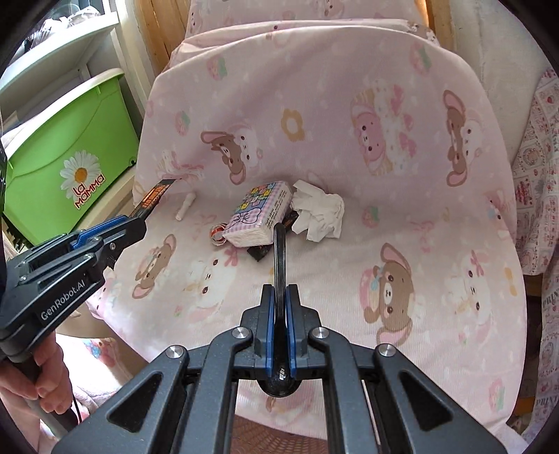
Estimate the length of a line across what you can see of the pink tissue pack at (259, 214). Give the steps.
Physical size ≈ 7.8 cm
Endpoints: (242, 247), (277, 181)
Apparent size = √((277 − 242)² + (247 − 181)²) = 75 px
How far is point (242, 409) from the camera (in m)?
0.123
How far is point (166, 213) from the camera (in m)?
0.304
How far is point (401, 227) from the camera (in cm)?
20.1
